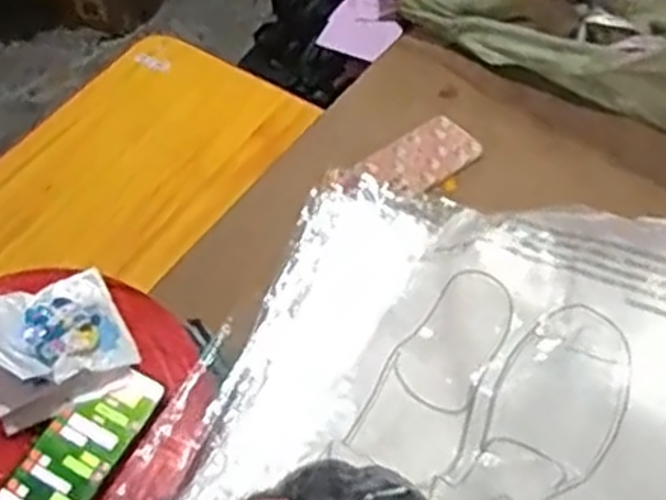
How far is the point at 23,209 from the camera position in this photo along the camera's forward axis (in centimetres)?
110.0

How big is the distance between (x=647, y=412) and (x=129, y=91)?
35.15 inches

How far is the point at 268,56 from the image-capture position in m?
1.638

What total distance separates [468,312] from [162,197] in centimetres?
58.3

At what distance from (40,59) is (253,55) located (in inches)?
31.93

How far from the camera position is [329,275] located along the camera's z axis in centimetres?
68.3

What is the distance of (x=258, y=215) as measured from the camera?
1.117 meters

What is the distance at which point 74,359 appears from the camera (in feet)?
2.616

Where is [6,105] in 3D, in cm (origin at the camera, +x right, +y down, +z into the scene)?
(-79.4, -35.1, 212.6)

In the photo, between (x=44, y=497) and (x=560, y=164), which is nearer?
(x=44, y=497)

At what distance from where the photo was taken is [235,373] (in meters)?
0.654

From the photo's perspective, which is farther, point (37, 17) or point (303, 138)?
point (37, 17)

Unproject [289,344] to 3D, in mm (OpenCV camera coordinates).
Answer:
(-32, 68, 660)

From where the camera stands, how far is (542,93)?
1284mm

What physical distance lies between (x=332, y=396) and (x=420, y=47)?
31.01 inches

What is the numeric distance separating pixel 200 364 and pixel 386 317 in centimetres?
14.1

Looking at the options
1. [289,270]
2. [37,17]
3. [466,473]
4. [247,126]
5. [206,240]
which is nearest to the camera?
[466,473]

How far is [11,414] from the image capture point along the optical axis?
0.780 metres

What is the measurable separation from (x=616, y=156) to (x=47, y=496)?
83.7 cm

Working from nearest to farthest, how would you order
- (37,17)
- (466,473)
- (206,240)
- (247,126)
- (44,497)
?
1. (466,473)
2. (44,497)
3. (206,240)
4. (247,126)
5. (37,17)

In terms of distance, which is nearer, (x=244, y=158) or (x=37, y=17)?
(x=244, y=158)

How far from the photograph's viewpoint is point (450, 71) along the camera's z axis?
4.205 feet

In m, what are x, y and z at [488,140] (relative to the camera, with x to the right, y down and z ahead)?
(0.202, -0.145, 1.208)
